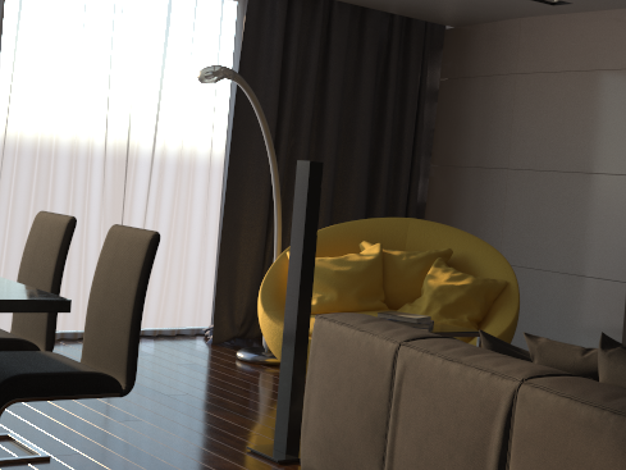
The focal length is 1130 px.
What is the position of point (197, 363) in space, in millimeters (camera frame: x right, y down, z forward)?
(-714, 792, 7029)

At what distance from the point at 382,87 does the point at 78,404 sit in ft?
13.5

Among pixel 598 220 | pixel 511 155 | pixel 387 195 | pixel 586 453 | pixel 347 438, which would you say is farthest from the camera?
pixel 387 195

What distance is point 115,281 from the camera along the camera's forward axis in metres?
4.03

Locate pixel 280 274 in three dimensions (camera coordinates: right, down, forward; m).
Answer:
(-0.19, 0.24, 6.77)

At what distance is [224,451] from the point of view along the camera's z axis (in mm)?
4863

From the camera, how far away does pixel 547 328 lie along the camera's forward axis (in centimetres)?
783

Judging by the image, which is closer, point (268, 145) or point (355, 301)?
point (355, 301)

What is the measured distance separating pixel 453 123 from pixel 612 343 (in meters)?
5.61

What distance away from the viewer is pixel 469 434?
345cm

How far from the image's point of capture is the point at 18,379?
144 inches

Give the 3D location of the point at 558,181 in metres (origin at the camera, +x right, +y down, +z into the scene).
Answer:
(1.71, -0.37, 7.79)

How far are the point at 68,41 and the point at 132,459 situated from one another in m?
3.57

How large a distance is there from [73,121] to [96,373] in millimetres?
3800

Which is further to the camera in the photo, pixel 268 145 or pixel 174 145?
pixel 174 145

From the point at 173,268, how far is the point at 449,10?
107 inches

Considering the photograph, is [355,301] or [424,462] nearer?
[424,462]

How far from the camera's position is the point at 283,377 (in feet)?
16.0

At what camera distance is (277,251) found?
731 centimetres

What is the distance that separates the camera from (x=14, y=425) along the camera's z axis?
5021 mm

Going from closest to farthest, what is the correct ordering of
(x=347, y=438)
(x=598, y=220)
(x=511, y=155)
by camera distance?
(x=347, y=438) < (x=598, y=220) < (x=511, y=155)

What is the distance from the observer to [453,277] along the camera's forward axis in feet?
21.3

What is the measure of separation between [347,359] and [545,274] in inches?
156
